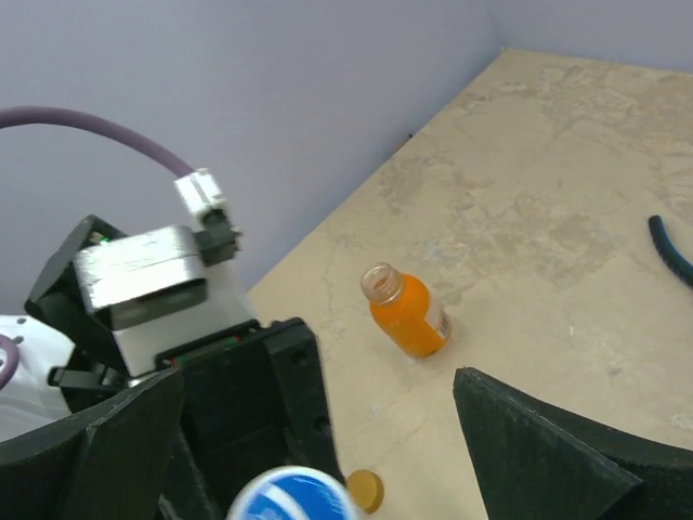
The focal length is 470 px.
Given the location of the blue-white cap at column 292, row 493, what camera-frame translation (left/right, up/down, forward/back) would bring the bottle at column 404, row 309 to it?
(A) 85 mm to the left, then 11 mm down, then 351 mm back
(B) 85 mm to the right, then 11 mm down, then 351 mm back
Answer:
A
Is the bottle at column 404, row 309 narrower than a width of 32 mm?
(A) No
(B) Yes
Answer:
A
